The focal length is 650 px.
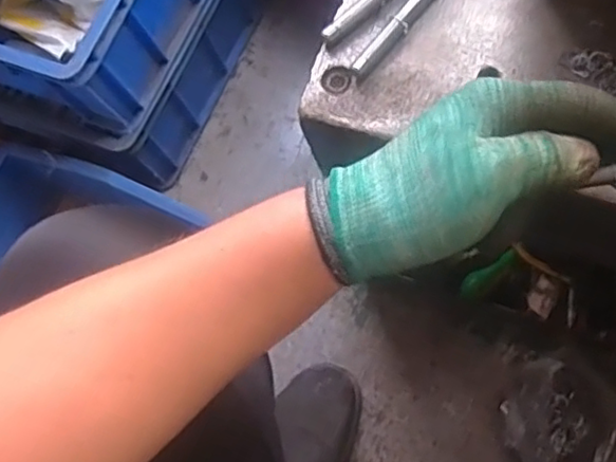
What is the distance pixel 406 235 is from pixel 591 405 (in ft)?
1.829

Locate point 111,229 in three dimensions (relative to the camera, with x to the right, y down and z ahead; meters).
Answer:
(-0.112, -0.002, 0.405)

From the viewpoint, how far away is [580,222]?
2.404 feet

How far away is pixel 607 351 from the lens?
2.388 ft

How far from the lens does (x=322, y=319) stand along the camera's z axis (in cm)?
83.1

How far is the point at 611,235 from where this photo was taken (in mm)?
719

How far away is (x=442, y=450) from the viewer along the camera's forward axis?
2.517ft

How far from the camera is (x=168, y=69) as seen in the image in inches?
31.98

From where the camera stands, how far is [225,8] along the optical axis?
2.880 feet

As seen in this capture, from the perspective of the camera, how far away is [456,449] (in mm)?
764

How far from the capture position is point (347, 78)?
1.436 ft

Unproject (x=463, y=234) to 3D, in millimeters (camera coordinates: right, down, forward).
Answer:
(69, 1, 277)

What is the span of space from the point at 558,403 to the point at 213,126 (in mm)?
579

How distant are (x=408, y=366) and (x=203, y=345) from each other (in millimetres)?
525

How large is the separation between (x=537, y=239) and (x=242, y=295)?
538 mm

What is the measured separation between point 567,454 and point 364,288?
306mm

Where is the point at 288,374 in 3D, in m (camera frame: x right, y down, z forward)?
(-0.016, 0.173, 0.817)
